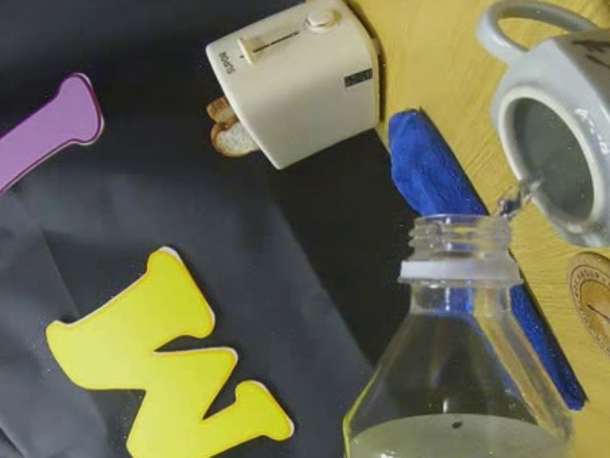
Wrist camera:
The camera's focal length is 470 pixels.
deeper object, point (209, 189) vs point (267, 95): point (209, 189)
sensor-to-point (286, 338) distance (cm): 57.9
camera-nearest of point (132, 448) and point (339, 88): point (339, 88)
depth to point (135, 448) (cm): 59.9
estimated depth of point (369, 219) (cm): 58.5
